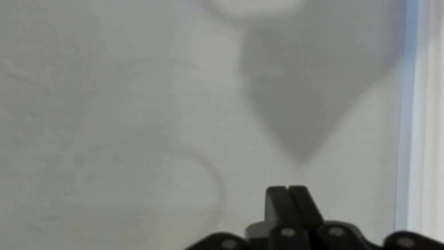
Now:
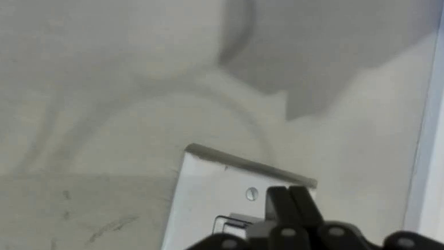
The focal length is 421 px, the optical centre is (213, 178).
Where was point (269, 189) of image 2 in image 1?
on the gripper
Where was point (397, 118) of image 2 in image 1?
out of view
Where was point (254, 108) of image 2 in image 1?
out of view
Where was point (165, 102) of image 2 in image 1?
out of view
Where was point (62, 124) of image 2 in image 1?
out of view
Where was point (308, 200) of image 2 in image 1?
on the gripper
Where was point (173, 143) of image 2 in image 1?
out of view
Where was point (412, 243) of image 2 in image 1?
on the gripper
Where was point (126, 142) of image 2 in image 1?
out of view
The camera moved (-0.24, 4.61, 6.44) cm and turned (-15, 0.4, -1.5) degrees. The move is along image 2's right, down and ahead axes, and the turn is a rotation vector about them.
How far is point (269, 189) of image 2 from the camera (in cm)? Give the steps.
In image 1: it moves with the camera, so can't triangulate
Depth by eye: about 16.6 cm
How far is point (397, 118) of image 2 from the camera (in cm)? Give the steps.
In image 1: out of view, so can't triangulate
Depth by eye: about 26.7 cm
